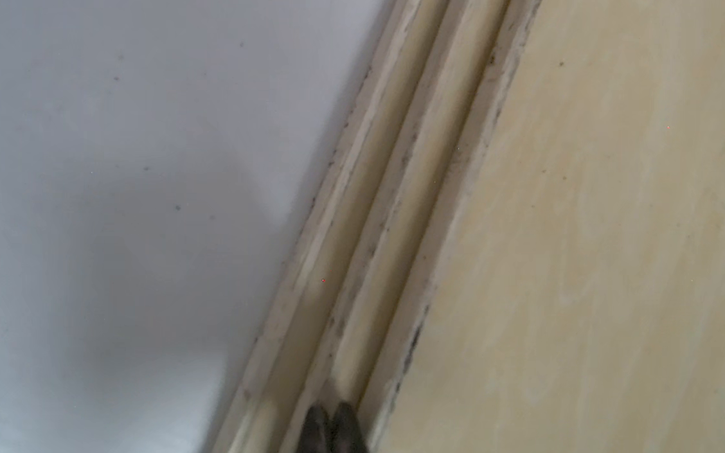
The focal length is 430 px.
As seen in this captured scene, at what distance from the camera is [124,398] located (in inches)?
3.70

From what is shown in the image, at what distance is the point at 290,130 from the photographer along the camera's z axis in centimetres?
10.3

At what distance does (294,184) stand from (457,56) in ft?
0.161

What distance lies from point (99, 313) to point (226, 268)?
2.7cm

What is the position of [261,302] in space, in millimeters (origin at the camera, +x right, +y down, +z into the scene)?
(-25, 17, 106)

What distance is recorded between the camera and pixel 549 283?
0.426 feet

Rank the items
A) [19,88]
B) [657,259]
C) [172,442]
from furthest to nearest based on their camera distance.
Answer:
[657,259] → [172,442] → [19,88]

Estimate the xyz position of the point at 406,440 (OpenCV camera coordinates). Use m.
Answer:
(0.010, 0.049, 0.116)

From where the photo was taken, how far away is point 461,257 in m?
0.112

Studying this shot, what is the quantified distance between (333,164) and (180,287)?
0.044m

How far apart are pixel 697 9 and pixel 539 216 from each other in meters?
0.093

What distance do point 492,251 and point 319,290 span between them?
1.87 inches

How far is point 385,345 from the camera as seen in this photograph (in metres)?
0.103

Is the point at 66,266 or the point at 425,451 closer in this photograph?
the point at 66,266

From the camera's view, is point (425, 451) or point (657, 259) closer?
point (425, 451)

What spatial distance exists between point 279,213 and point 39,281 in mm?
51

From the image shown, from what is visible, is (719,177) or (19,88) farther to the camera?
(719,177)

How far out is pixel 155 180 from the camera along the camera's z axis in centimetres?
9.0

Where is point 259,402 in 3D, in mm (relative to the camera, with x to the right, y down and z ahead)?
(-23, 36, 98)

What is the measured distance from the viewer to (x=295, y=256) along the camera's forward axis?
0.102m

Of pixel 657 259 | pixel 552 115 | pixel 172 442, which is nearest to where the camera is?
pixel 172 442

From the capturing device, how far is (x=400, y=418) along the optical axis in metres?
0.113

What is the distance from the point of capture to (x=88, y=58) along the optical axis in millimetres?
80
